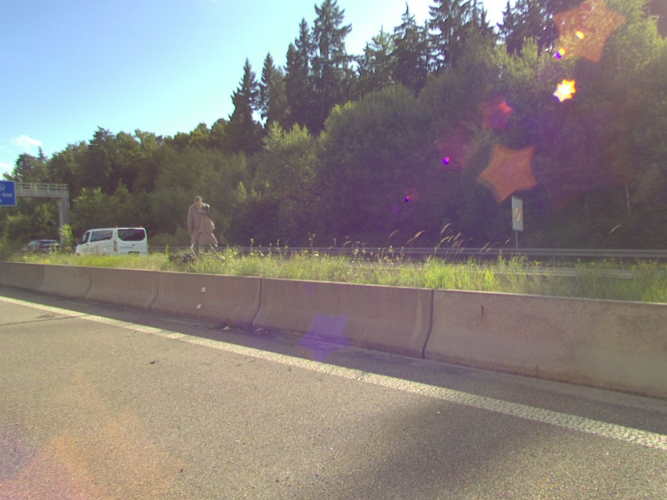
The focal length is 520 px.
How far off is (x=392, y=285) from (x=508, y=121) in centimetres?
2218

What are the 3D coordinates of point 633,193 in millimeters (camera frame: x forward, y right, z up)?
(26114, 15413, 2849)

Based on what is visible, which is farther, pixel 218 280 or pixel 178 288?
pixel 178 288

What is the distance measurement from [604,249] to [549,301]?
2221cm

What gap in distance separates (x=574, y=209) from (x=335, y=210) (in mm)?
14871

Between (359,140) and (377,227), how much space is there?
6105mm

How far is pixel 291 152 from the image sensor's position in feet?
134

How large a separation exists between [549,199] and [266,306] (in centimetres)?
2520

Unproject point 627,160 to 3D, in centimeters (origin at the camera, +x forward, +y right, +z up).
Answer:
(2293, 1329, 391)

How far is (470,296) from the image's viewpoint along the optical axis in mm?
6254

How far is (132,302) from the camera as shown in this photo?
11.9 metres

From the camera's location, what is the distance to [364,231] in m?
37.0

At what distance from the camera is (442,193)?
100ft

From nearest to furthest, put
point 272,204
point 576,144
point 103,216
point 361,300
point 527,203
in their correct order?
1. point 361,300
2. point 576,144
3. point 527,203
4. point 272,204
5. point 103,216

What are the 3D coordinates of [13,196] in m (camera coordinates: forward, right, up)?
(65.86, -39.12, 6.46)

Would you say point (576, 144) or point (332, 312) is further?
point (576, 144)

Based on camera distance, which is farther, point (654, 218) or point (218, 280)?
point (654, 218)

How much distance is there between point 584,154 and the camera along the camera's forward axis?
24.7m

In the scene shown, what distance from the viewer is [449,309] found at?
6416 mm

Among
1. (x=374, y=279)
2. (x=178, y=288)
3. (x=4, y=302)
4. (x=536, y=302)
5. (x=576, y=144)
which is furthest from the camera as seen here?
(x=576, y=144)

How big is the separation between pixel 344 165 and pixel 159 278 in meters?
23.9

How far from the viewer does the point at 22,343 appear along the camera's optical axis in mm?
8080

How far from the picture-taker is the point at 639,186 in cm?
2281
